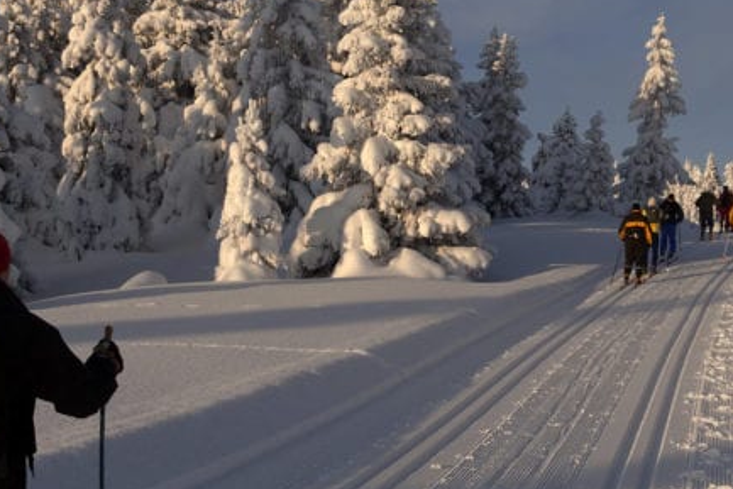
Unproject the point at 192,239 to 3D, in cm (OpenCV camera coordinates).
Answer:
(-788, -22, 3344)

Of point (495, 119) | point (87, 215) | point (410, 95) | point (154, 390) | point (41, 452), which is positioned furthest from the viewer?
point (495, 119)

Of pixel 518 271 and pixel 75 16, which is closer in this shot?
pixel 518 271

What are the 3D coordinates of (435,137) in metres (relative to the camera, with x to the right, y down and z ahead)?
(1.91, -2.93, 20.71)

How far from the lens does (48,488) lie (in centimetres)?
508

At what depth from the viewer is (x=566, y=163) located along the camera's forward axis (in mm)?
54996

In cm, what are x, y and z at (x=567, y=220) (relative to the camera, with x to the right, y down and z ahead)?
(1058, -122, 3936)

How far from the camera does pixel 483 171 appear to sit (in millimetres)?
45221

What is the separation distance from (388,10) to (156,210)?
58.4ft

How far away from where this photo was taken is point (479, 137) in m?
42.8

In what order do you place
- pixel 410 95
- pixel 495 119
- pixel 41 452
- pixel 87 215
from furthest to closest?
pixel 495 119 > pixel 87 215 > pixel 410 95 > pixel 41 452

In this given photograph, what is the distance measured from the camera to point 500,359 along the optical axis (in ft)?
33.7

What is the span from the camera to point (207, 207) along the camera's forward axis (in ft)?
110

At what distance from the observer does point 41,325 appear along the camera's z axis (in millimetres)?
2840

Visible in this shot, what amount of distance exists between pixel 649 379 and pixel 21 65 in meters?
30.8

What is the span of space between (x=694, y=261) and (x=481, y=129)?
2114 cm

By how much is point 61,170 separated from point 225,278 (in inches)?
599

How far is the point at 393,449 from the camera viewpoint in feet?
21.4

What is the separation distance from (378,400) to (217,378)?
1827 millimetres

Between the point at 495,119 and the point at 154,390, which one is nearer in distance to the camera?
the point at 154,390

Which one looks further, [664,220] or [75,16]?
[75,16]

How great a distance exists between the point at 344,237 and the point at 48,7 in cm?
2230

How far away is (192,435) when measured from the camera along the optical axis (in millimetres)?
6342
